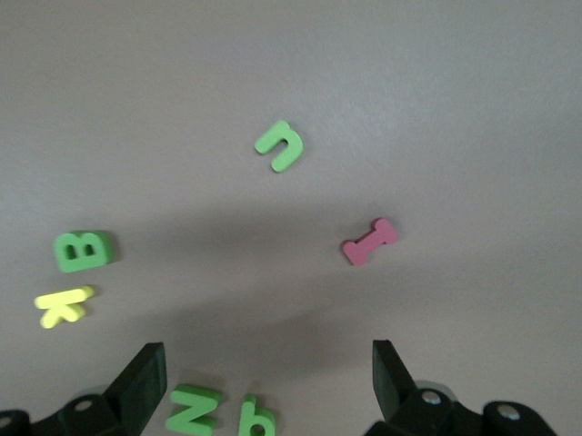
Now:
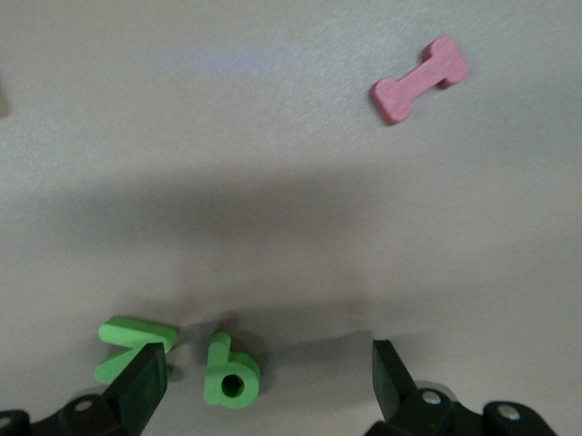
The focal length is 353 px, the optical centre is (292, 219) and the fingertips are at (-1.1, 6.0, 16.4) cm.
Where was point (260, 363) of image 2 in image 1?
[275, 415]
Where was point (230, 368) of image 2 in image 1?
[255, 419]
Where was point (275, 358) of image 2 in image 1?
[287, 411]
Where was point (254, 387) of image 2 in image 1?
[271, 432]
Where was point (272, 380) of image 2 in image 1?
[284, 427]
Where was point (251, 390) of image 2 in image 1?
[269, 434]
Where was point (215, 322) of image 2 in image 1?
[246, 387]
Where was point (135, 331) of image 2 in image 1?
[192, 394]
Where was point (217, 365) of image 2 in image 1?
[247, 418]
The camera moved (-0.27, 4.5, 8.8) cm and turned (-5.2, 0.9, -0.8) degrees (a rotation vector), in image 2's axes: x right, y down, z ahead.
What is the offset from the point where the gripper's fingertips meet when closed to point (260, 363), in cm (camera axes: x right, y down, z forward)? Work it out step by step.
Same point in image 1: (275, 415)
Lens distortion: small, but the point shifts too little to triangulate reliably
Depth ≈ 15.9 cm
Right of the camera = (x - centre x) · depth / focal length = (260 - 292) · 15.9 / 353 = -1.4 cm
Down from the camera = (y - centre y) · depth / focal length = (363 - 219) · 15.9 / 353 = 6.5 cm
From the fingertips = (right, down, depth) - fingertips = (-1.4, 6.5, 15.9) - (-1.1, 6.0, 16.4) = (-0.3, 0.5, -0.5) cm
Would the fingertips close on that exact spot? yes
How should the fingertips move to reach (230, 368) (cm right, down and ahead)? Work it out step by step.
Same point in image 1: (255, 419)
Lens distortion: small
Corrected for the turn = (255, 419) rotated by (5.2, -0.9, 0.8) degrees = (249, 378)
Shift in x = 249 - 230 = 19 px
Pixels from centre = 249 - 292 = -43 px
Depth = (focal length · move right - pixels from centre · move ahead) / shift = (353 · (-0.27) - (-43) · 8.8) / 19 = (-95.31 - (-378.4)) / 19 = 283.09 / 19 = 14.9 cm
Right of the camera = (x - centre x) · depth / focal length = (230 - 292) · 14.9 / 353 = -2.6 cm
Down from the camera = (y - centre y) · depth / focal length = (368 - 219) · 14.9 / 353 = 6.3 cm
From the fingertips = (right, down, depth) - fingertips = (-2.6, 6.3, 14.9) - (-1.1, 6.0, 16.4) = (-1.5, 0.3, -1.5) cm
Would the fingertips close on that exact spot? yes
